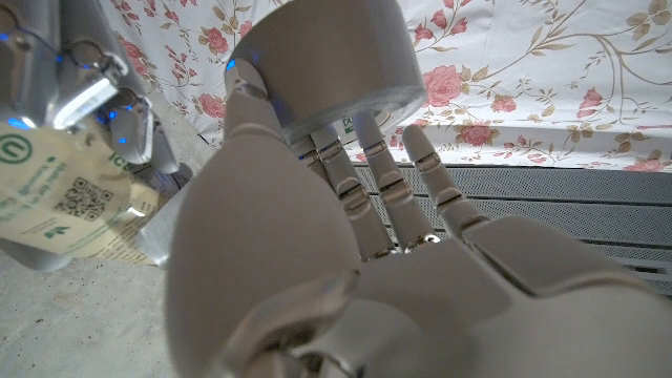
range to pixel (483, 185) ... 121.2 cm
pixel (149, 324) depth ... 82.5 cm
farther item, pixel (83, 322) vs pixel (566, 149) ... Pixel (83, 322)
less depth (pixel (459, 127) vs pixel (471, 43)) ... Pixel (471, 43)
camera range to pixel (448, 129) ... 55.9 cm
